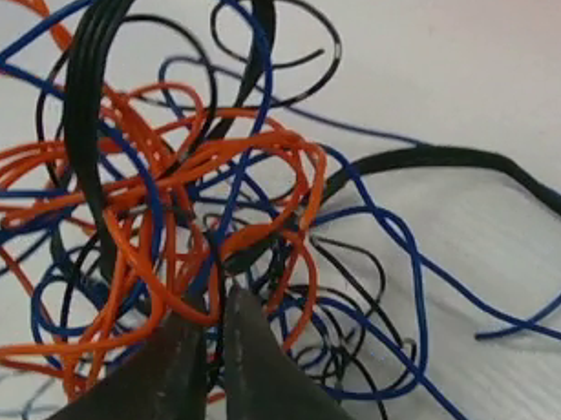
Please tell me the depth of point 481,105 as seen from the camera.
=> 23.7 centimeters
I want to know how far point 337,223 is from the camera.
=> 23.9 centimeters
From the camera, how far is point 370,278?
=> 22.5 centimeters
